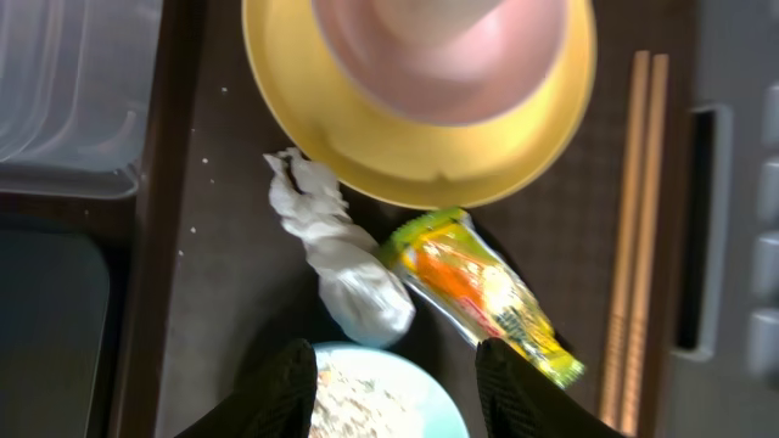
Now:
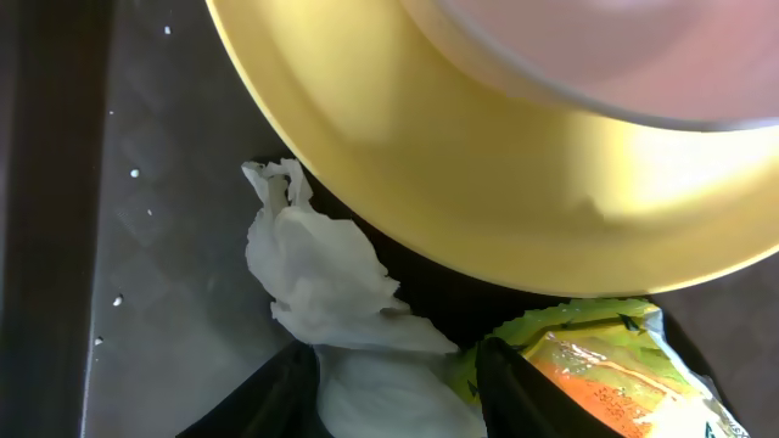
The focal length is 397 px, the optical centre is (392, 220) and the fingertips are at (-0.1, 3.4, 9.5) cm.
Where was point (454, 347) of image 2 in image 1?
[376, 242]
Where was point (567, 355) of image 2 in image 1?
[434, 249]
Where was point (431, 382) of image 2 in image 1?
[367, 255]
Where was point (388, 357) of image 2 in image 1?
[343, 239]
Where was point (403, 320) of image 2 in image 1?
[349, 224]
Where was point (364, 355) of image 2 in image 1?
[330, 235]
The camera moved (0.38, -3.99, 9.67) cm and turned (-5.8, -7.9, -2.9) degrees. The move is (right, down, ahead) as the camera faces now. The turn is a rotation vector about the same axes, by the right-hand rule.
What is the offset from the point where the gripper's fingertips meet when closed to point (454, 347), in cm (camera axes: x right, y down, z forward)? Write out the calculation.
In image 1: (376, 242)
Lens distortion: small
Corrected for the turn = (376, 242) rotated by (5.8, 7.9, 2.9) degrees = (431, 202)
Parallax in y = 202 - 347 = -145 px
Pixels from centre = 202 - 220 = -18 px
Depth = (focal length · move down - pixels from centre · move ahead) / parallax = (397 · (-3.99) - (-18) · 9.67) / (-145) = (-1584.03 - (-174.06)) / (-145) = -1409.97 / (-145) = 9.7 cm
Right of the camera = (x - centre x) · depth / focal length = (454 - 392) · 9.7 / 397 = 1.5 cm
Down from the camera = (y - centre y) · depth / focal length = (347 - 220) · 9.7 / 397 = 3.1 cm
Offset = (right, down, depth) - fingertips = (1.5, 3.1, 9.7) - (-0.1, 3.4, 9.5) = (1.6, -0.3, 0.2) cm
Between the fingers? yes
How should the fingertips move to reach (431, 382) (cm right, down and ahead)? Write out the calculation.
In image 1: (367, 255)
Lens distortion: small
Corrected for the turn = (367, 255) rotated by (5.8, 7.9, 2.9) degrees = (421, 215)
Parallax in y = 215 - 382 = -167 px
Pixels from centre = 215 - 220 = -5 px
Depth = (focal length · move down - pixels from centre · move ahead) / parallax = (397 · (-3.99) - (-5) · 9.67) / (-167) = (-1584.03 - (-48.35)) / (-167) = -1535.68 / (-167) = 9.2 cm
Right of the camera = (x - centre x) · depth / focal length = (431 - 392) · 9.2 / 397 = 0.9 cm
Down from the camera = (y - centre y) · depth / focal length = (382 - 220) · 9.2 / 397 = 3.8 cm
Offset = (right, down, depth) - fingertips = (0.9, 3.8, 9.2) - (-0.1, 3.4, 9.5) = (1.0, 0.4, -0.3) cm
Between the fingers? yes
